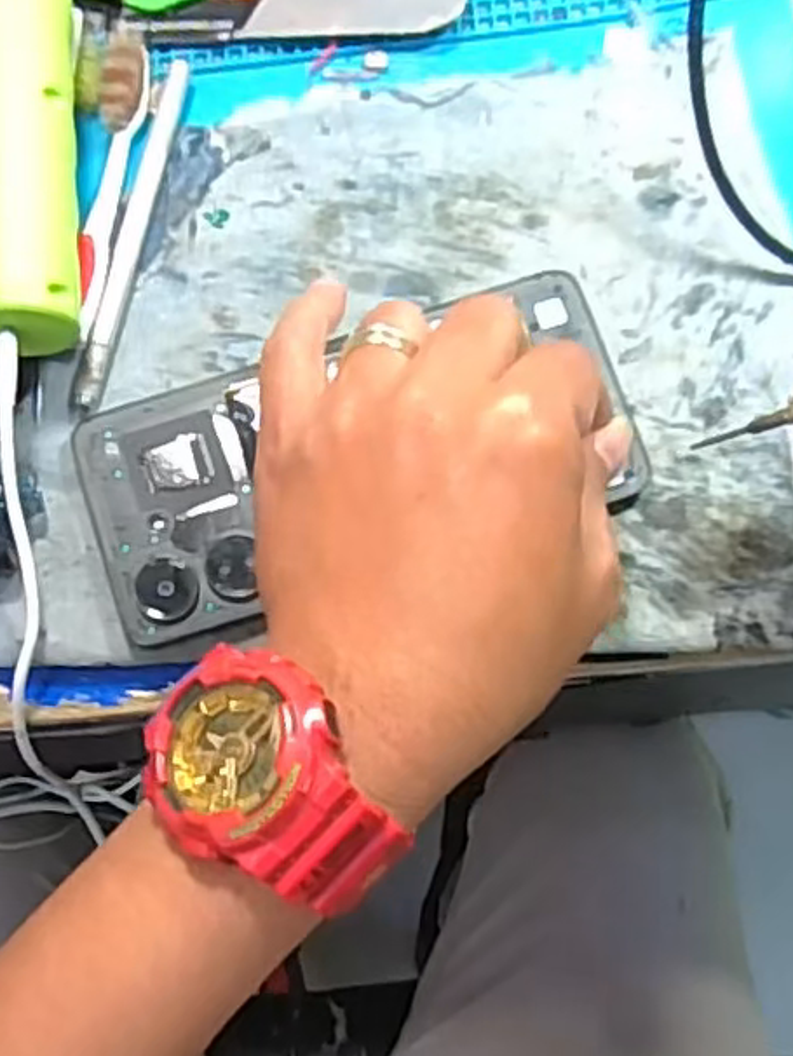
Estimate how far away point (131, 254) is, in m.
0.339
